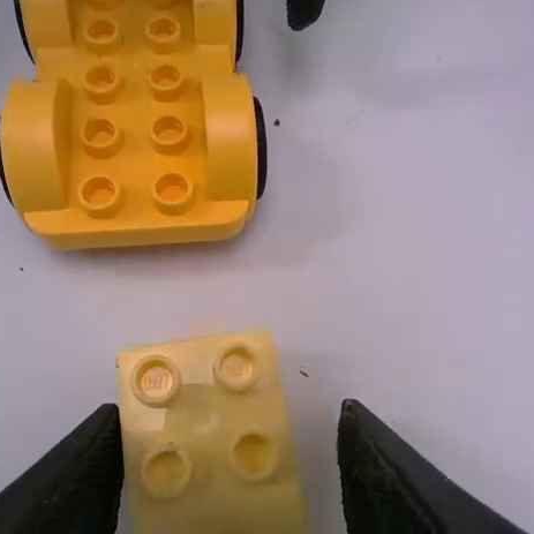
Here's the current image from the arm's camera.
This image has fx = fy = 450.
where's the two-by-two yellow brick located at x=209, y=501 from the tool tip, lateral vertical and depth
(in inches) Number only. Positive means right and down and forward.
[-0.2, 0.1, -0.6]
